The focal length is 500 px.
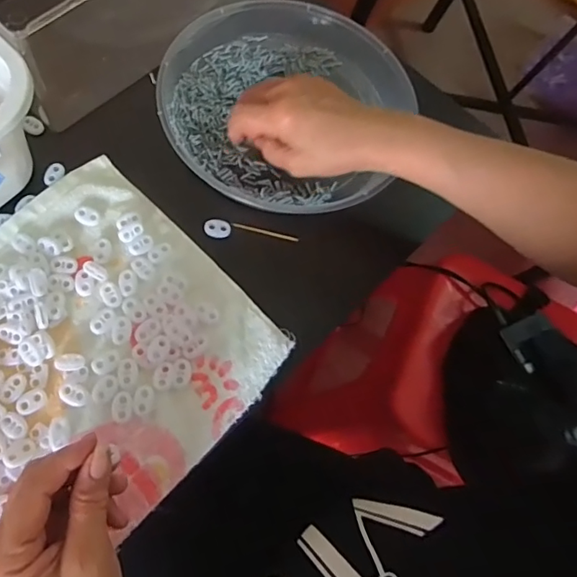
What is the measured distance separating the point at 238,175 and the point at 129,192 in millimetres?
100

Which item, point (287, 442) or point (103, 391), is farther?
point (287, 442)

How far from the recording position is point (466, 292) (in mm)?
801

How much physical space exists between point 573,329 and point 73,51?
0.707m

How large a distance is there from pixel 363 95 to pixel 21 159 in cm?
33.8

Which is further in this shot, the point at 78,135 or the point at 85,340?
the point at 78,135

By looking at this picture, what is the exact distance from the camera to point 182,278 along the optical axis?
0.399 metres

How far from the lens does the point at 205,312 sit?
39.3 centimetres

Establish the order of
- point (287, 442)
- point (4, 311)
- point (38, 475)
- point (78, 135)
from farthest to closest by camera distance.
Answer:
point (287, 442) → point (78, 135) → point (4, 311) → point (38, 475)

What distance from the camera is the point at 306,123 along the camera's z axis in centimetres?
37.1

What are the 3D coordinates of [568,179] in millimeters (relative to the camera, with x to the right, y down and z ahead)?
(183, -78, 379)

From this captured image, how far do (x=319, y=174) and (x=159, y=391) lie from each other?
8.28 inches

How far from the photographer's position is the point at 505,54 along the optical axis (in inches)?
62.27

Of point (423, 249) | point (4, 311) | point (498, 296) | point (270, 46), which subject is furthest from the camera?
point (423, 249)

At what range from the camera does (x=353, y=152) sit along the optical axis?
391 millimetres

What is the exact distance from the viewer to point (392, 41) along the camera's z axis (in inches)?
62.99

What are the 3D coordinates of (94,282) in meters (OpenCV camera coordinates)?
(-0.158, -0.005, 0.380)

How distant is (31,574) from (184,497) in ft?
0.824

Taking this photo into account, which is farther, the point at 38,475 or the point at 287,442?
the point at 287,442

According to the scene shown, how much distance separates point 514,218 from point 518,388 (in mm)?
404

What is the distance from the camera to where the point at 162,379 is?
37.3 cm

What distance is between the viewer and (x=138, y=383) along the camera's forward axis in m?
0.370

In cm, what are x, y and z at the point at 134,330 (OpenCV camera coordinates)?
(-12.3, 3.2, 38.0)
